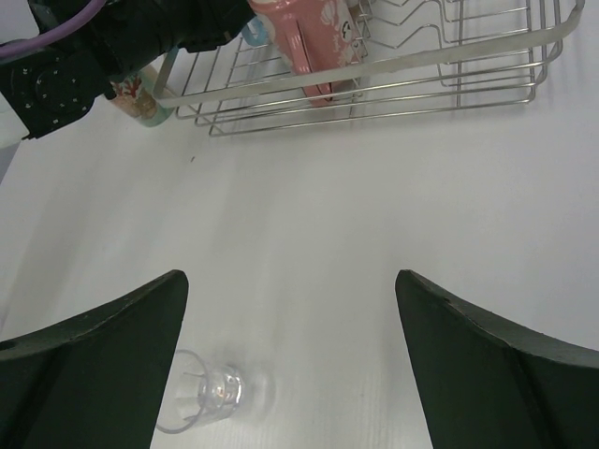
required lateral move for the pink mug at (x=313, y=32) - right
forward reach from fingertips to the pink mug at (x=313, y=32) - 29.6 centimetres
